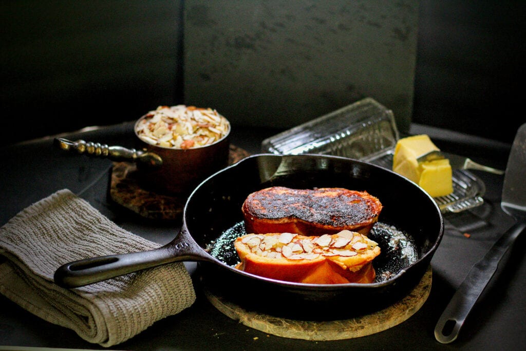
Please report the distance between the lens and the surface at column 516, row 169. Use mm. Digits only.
834

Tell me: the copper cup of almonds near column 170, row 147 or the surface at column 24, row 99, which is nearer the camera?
copper cup of almonds near column 170, row 147

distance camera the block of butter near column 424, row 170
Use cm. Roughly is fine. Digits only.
82

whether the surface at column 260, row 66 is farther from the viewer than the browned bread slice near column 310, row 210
yes

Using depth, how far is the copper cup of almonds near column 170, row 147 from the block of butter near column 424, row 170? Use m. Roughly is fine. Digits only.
0.24

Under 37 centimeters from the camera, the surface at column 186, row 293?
no

